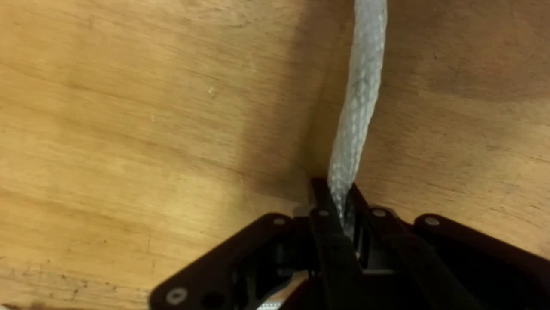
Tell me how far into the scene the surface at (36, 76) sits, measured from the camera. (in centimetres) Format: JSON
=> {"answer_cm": 15.2}
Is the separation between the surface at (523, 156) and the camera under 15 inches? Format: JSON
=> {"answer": true}
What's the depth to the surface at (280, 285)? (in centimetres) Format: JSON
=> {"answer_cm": 12.1}
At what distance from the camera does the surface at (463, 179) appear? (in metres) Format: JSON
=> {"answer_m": 0.173}
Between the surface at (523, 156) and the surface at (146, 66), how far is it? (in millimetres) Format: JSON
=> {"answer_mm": 201}
